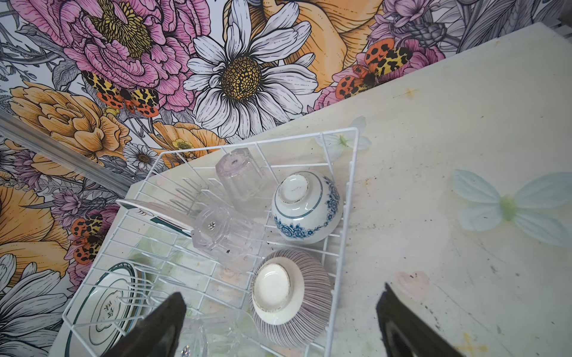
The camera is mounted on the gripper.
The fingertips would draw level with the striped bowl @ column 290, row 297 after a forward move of 0.083 meters.
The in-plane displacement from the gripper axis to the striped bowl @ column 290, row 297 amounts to 0.014 meters to the right and 0.108 meters down.
